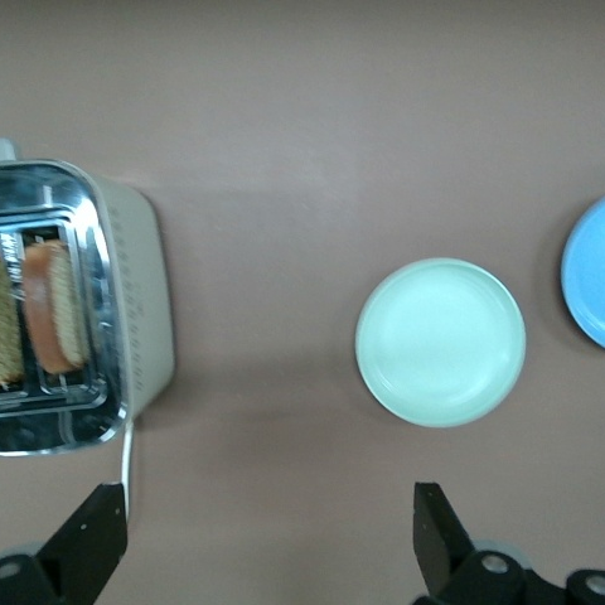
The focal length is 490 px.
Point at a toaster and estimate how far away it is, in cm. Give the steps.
Position in the image: (5, 204)
Opposite edges: (20, 159), (84, 446)
Span in pixels = √((84 − 20)² + (446 − 159)²) = 294 px
Actual span ≈ 24.4 cm
Distance = focal length × actual span / span in pixels = 490 × 24.4 / 294 = 40.7 cm
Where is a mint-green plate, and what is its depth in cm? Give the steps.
Position in the image: (440, 340)
Opposite edges: (356, 342), (524, 342)
Span in pixels = 524 − 356 = 168 px
Actual span ≈ 20.2 cm
Distance = focal length × actual span / span in pixels = 490 × 20.2 / 168 = 58.9 cm
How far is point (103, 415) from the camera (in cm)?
41.7
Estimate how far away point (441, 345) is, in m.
0.59
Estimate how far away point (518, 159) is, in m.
0.58
